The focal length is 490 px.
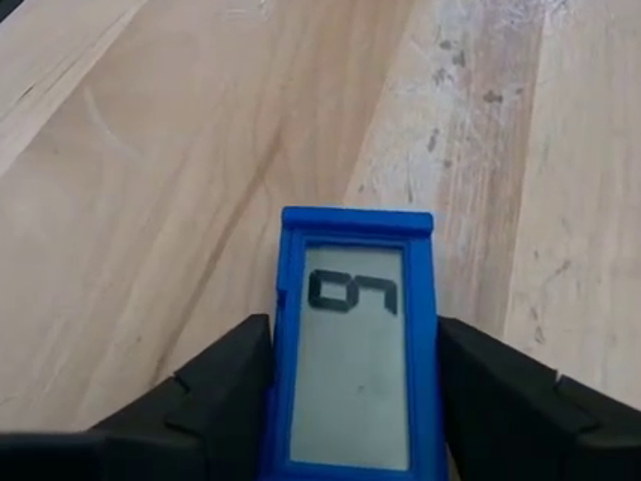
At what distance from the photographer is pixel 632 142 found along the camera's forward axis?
12.7cm

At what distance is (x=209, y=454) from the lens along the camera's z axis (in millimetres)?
59

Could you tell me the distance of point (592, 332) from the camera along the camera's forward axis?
0.340 ft

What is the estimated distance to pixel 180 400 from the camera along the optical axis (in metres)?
0.065

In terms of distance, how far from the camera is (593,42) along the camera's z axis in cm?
14.4

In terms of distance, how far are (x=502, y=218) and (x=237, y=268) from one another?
6.3cm

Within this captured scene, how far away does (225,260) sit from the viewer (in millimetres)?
112

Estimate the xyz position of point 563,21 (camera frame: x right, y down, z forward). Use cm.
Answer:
(7.2, -6.5, 14.8)

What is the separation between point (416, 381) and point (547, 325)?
0.033 meters

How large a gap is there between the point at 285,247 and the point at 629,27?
125 mm

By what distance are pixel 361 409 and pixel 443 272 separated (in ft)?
0.122

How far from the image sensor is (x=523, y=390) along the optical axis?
0.070 m

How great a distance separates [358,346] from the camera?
0.318 ft

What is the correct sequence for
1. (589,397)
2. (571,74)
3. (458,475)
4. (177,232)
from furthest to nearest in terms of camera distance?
(571,74)
(177,232)
(458,475)
(589,397)

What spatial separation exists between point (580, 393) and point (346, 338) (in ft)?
0.139

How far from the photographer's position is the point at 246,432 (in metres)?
0.078

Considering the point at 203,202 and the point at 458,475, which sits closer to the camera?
the point at 458,475

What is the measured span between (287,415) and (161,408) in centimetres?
3.3

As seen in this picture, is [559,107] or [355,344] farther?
[559,107]

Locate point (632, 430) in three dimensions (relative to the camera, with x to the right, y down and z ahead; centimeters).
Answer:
(3.7, 2.3, 5.9)

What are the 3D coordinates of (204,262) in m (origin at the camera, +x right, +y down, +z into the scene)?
(-0.027, 0.005, 0.111)

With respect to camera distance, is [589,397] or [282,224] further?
[282,224]

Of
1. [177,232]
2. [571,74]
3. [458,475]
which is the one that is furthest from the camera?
[571,74]
